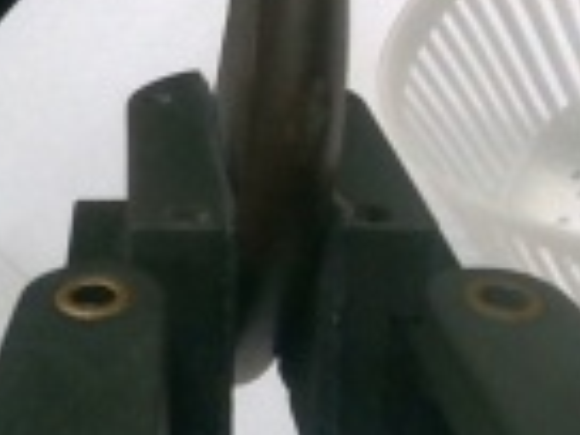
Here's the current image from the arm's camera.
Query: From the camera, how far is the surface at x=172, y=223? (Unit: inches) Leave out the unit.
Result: 3.1
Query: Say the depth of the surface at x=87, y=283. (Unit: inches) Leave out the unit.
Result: 2.9
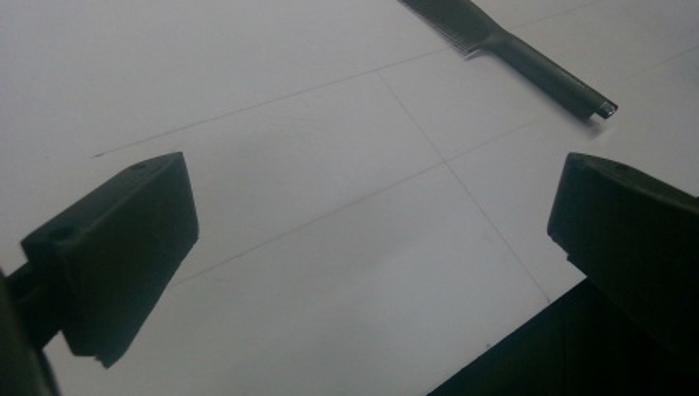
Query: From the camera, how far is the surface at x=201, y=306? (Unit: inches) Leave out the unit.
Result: 7.1
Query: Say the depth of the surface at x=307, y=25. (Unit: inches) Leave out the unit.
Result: 11.4
